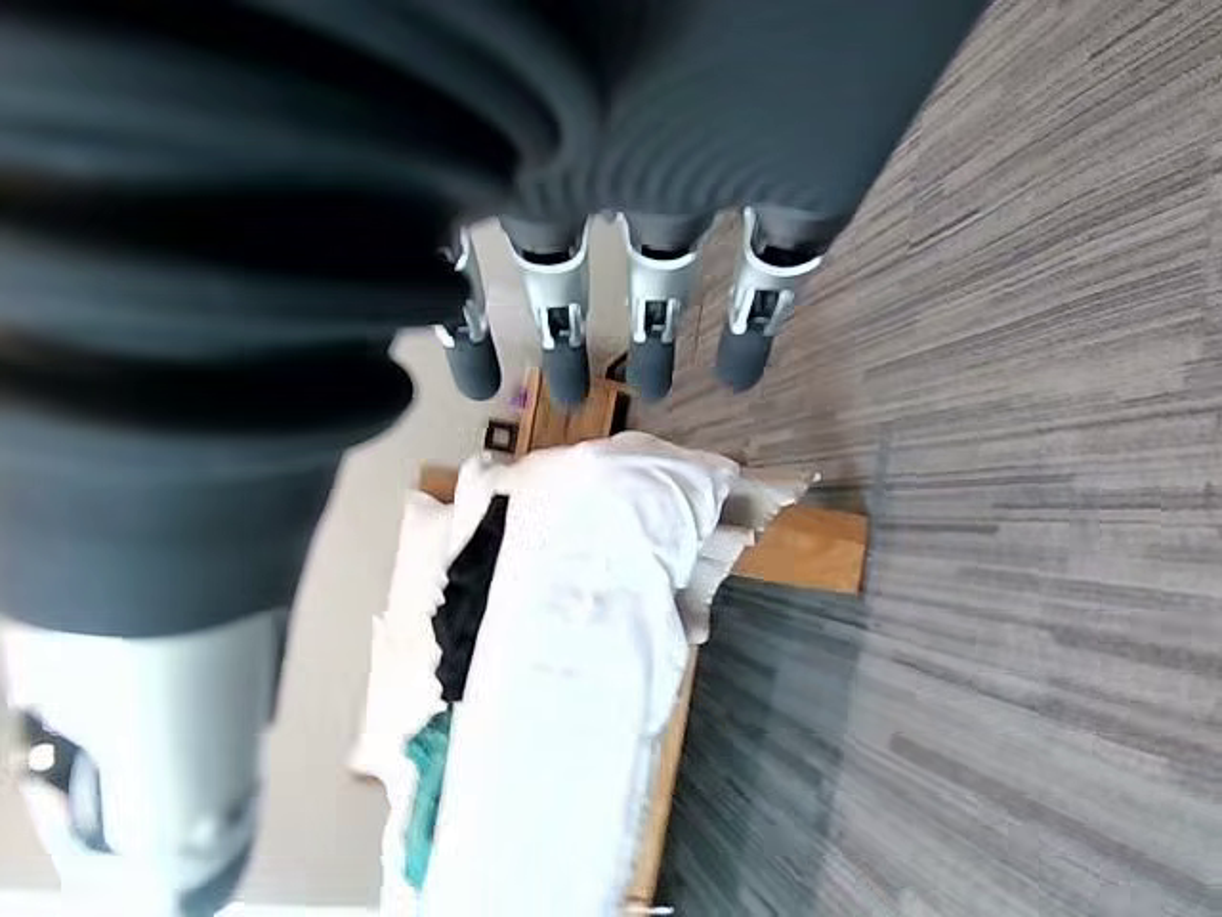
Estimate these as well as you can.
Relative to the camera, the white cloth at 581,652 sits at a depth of 80.4 cm.
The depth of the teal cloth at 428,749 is 95.5 cm.
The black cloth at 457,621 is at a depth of 88.5 cm.
